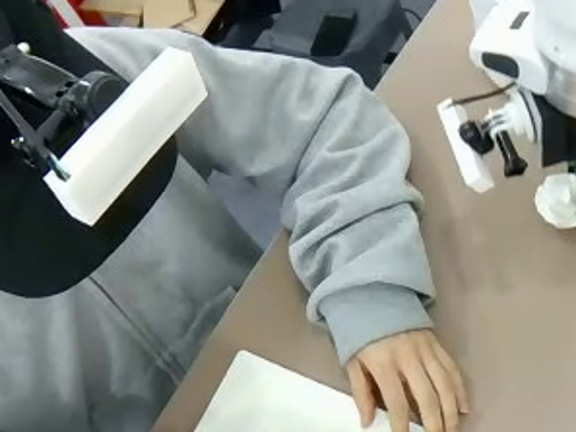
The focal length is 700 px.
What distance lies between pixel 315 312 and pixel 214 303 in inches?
6.74

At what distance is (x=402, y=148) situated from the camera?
68.0 centimetres

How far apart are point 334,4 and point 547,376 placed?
50.89 inches

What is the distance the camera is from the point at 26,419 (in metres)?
0.618

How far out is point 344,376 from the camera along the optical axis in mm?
611

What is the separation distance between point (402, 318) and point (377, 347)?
3.2 cm

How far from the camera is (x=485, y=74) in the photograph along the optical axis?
0.753 meters

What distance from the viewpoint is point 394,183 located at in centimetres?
64.5

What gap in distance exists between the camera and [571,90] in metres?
0.423

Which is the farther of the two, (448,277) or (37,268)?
(448,277)

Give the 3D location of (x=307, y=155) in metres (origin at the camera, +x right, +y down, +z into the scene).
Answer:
(0.018, -0.060, 0.690)

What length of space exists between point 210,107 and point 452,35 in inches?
12.30

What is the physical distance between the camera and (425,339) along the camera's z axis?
56.7cm

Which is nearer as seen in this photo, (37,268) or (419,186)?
(37,268)

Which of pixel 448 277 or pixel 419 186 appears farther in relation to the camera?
pixel 419 186

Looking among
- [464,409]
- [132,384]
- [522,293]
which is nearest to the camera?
[464,409]

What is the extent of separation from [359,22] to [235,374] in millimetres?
1151

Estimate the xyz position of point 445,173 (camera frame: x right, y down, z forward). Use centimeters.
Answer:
(15.7, -4.5, 69.7)

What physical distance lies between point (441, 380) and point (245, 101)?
328 mm

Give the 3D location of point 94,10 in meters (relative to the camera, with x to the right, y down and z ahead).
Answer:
(-0.615, -0.662, 2.118)

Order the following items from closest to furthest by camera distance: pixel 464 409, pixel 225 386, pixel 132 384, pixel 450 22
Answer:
pixel 464 409
pixel 225 386
pixel 132 384
pixel 450 22

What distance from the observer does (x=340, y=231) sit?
626mm

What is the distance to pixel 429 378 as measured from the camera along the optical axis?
0.547 m
